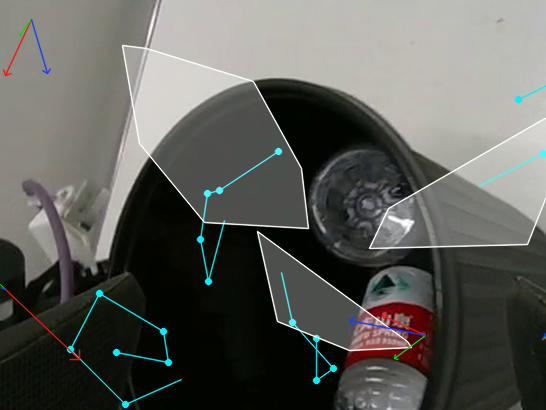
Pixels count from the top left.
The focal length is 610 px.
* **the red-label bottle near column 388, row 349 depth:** 38 centimetres.
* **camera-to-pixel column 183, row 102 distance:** 80 centimetres.
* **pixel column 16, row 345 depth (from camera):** 10 centimetres.
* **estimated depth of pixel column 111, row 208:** 89 centimetres.
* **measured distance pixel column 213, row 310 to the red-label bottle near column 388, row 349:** 12 centimetres.
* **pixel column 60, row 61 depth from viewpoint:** 87 centimetres.
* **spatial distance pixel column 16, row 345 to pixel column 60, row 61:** 84 centimetres.
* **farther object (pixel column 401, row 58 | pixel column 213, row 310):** Pixel column 401, row 58.
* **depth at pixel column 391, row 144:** 26 centimetres.
